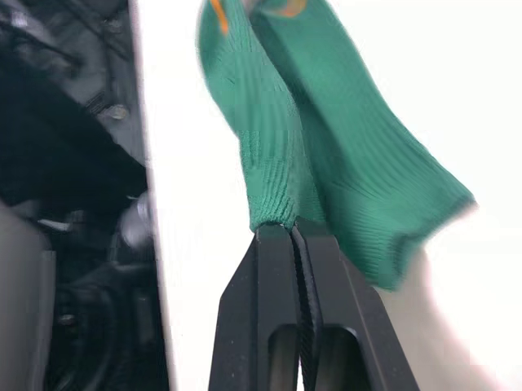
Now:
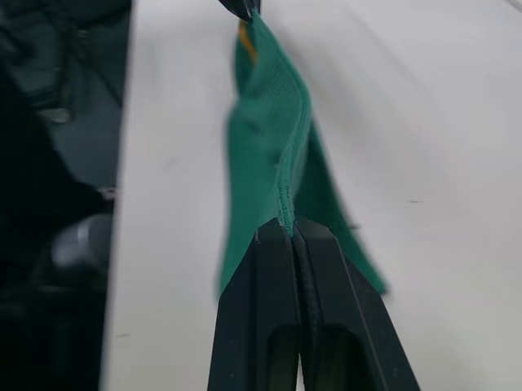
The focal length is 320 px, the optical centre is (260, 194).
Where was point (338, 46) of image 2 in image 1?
out of view
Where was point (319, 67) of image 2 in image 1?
out of view
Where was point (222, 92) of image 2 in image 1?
hidden
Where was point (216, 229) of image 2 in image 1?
hidden
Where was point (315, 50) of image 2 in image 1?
out of view
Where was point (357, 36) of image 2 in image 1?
out of view
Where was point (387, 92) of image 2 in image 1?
out of view
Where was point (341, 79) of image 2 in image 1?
out of view
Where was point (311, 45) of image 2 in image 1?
out of view
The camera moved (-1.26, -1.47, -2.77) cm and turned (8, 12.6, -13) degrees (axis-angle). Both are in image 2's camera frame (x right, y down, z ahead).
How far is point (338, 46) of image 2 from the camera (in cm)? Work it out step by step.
In image 1: out of view, so can't triangulate
Depth by eye ≈ 30.0 cm
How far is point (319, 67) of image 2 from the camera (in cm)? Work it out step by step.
In image 1: out of view, so can't triangulate
Depth by eye ≈ 28.5 cm
